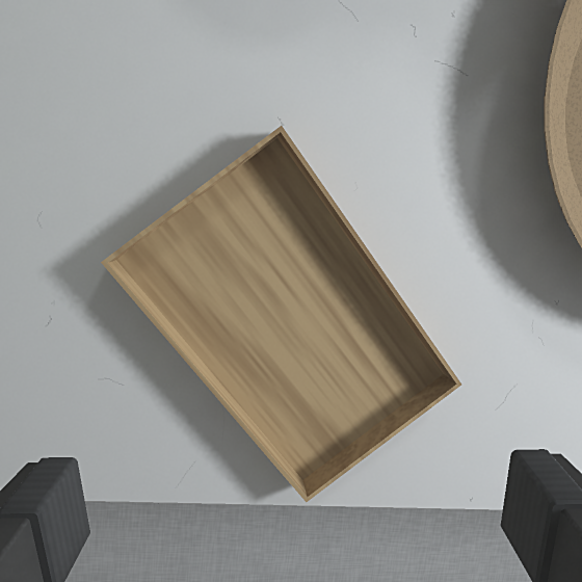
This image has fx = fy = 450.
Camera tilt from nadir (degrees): 12
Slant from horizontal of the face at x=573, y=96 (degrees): 1
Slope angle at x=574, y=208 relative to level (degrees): 39
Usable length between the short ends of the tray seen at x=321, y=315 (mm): 169
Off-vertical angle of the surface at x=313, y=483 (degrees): 0
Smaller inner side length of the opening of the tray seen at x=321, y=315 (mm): 107
